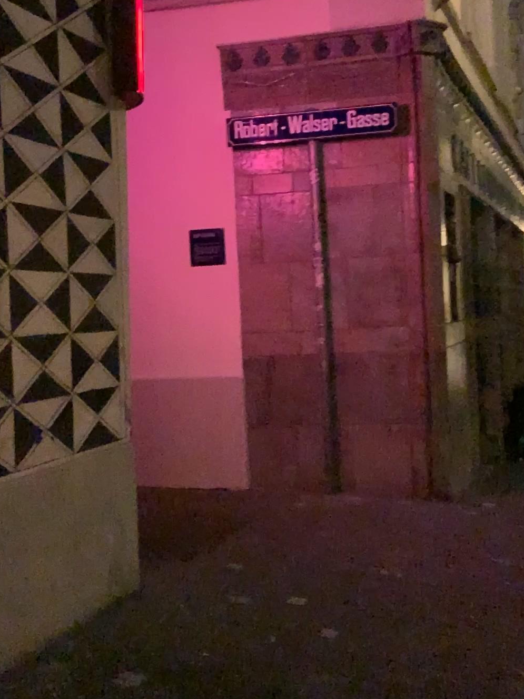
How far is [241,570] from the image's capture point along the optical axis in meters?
4.40

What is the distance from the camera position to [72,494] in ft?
12.1

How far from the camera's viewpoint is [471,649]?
331cm

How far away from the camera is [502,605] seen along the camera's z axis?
381 cm

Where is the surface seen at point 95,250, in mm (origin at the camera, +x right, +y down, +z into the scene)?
(-774, -463, 3904)

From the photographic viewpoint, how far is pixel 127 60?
412cm

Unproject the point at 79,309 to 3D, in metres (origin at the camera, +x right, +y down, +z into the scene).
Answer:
(-0.82, -0.18, 3.76)

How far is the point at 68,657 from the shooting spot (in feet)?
10.8

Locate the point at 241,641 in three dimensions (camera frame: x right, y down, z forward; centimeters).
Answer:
(-8, 119, 346)

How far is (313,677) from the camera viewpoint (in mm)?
3109

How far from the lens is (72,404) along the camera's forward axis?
12.2 ft

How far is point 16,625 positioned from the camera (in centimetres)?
328
